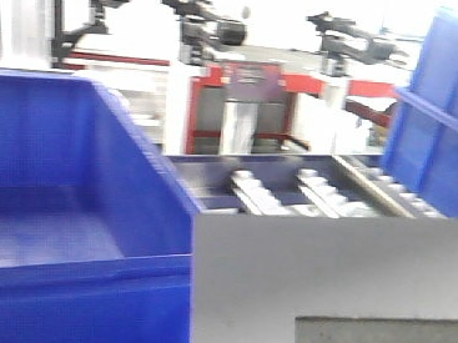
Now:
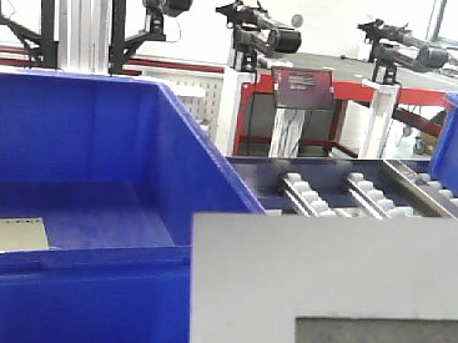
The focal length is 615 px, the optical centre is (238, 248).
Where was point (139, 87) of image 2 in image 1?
[73, 85]
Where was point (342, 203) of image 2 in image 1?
[294, 201]
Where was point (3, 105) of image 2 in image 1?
out of view
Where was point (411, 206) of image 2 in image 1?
[362, 201]
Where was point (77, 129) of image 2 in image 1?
[9, 129]
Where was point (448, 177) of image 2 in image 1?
[400, 171]
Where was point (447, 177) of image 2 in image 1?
[399, 171]
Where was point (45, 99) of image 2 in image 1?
out of view
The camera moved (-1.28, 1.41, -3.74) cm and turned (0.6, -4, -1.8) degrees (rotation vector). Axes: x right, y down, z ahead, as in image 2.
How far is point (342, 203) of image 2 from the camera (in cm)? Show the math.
Match in image 1: (294, 201)
Lens distortion: small
Without the rotation = (294, 201) rotated by (-0.6, 4, 1.8) degrees = (339, 210)
Disparity in y = 210 - 203 = 7 px, too small to triangulate
Estimated depth: about 118.2 cm
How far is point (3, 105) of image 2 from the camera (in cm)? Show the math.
Match in image 1: out of view, so can't triangulate
Estimated depth: about 87.0 cm
